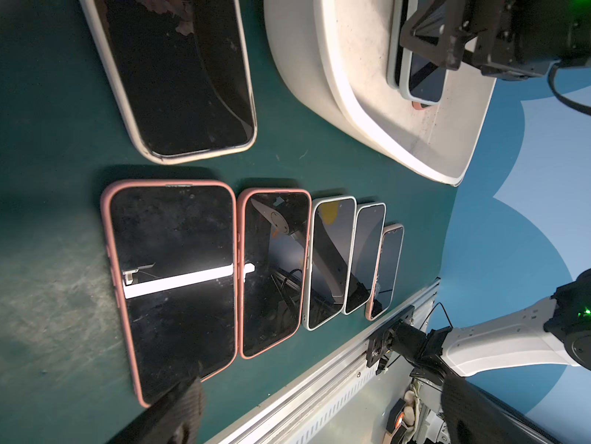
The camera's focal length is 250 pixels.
What is the remaining forward travel for the fingers to reach the pink-cased phone at column 140, row 182?
(A) 15 cm
(B) 7 cm
B
Give the horizontal offset in the image from the fingertips to the pink-cased phone at column 140, row 182.
(A) left 10 cm
(B) right 10 cm
A
What is the distance that the fingertips are from the top phone at column 172, row 51?
(A) 11 cm
(B) 17 cm
B
